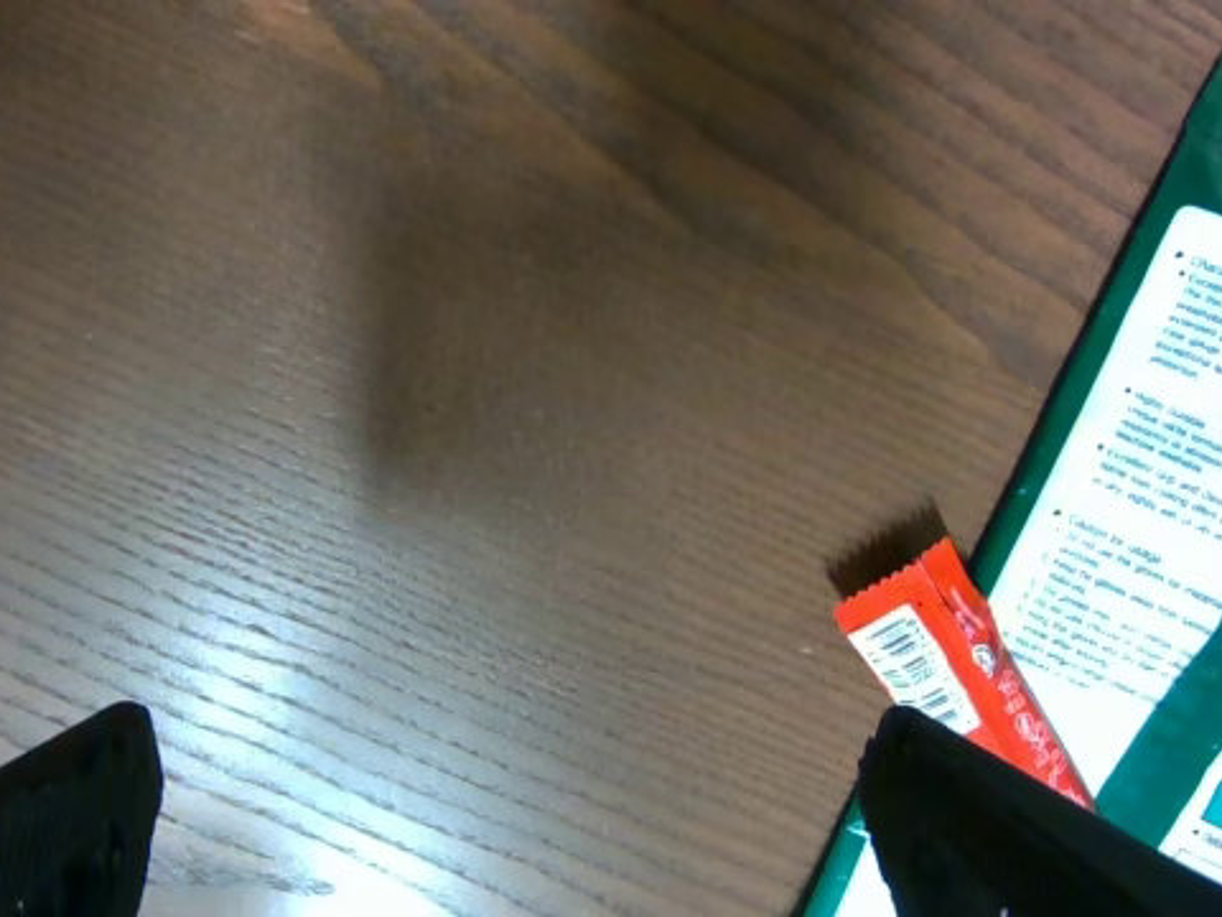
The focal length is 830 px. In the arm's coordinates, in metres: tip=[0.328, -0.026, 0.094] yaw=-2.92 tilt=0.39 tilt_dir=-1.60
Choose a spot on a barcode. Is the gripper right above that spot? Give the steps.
Barcode: at (897, 648)
Going straight down, the gripper lands at: (456, 565)
Error right in the picture ≈ 0.102 m
Error up in the picture ≈ -0.017 m
Picture right, in the arm's axes = (cos(yaw), sin(yaw)) = (cos(-2.92), sin(-2.92)) = (-0.976, -0.220)
Picture up, in the arm's axes = (-sin(yaw), cos(yaw)) = (0.220, -0.976)
Move = error right * picture right + error up * picture up = 0.102 * (-0.976, -0.220) + (-0.017) * (0.220, -0.976) = (-0.103, -0.006) m
Goal = tip + move = (0.328, -0.026) + (-0.103, -0.006) = (0.225, -0.032) m
Distance to move = sqrt((-0.103)^2 + (-0.006)^2) = 0.103 m
Lined up (within 0.02 m)? 0.103 >= 0.02, so no
